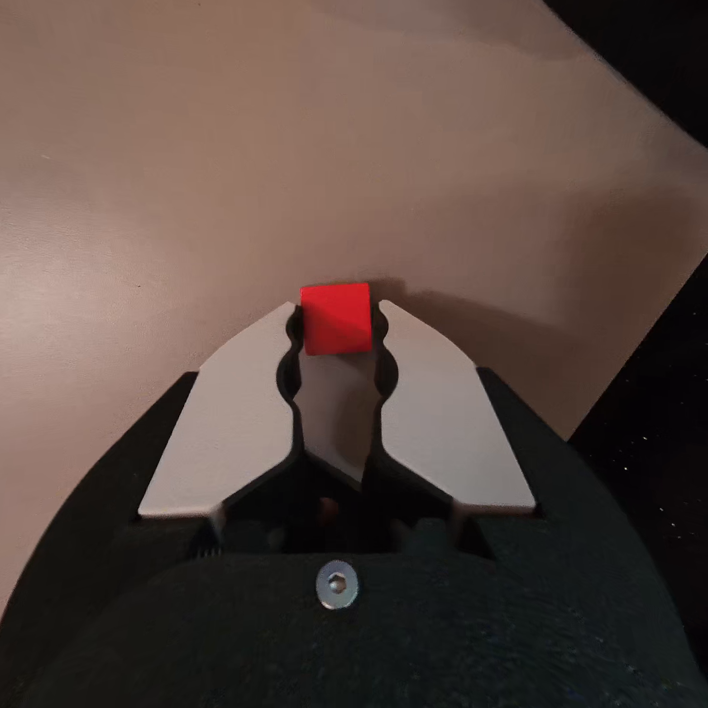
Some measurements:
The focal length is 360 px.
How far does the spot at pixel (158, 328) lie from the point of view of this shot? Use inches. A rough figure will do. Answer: 6in
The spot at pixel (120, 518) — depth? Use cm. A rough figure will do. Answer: 6cm
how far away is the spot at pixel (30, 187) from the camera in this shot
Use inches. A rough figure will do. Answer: 5in
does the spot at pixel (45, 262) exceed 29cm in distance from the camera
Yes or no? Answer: no
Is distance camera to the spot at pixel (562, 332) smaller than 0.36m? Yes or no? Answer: yes
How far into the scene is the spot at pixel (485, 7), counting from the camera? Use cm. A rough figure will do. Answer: 14cm
